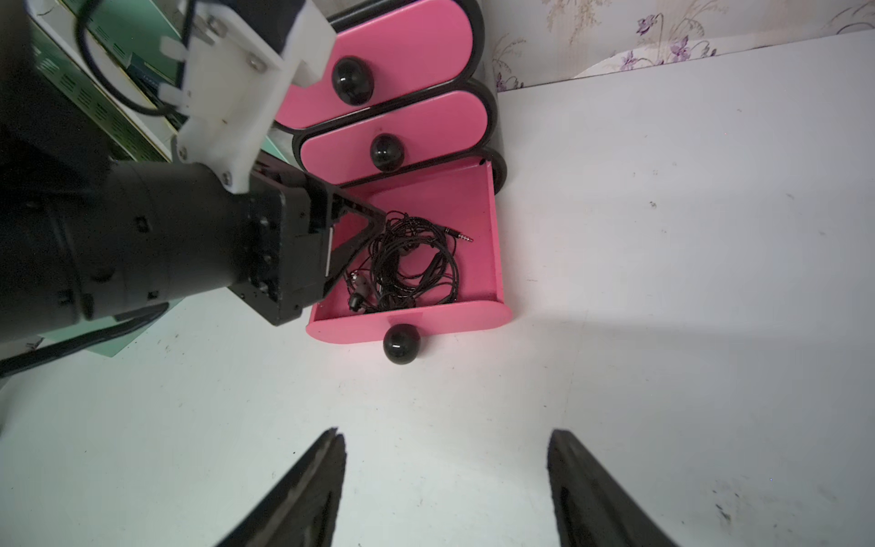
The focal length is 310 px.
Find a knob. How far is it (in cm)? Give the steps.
Pixel: (351, 74)
Opposite edges: (332, 81), (373, 81)
Size in pixels = 373 - 332 = 41 px
True size ≈ 2.9 cm
Distance from the camera = focal length × true size / size in pixels = 310 × 2.9 / 41 = 21.9 cm
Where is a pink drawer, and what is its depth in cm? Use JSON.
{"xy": [417, 46], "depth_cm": 22.1}
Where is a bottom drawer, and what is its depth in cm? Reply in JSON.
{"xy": [448, 187], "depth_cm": 34.7}
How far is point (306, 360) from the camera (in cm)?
30.1
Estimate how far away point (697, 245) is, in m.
0.243
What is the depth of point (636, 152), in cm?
31.0
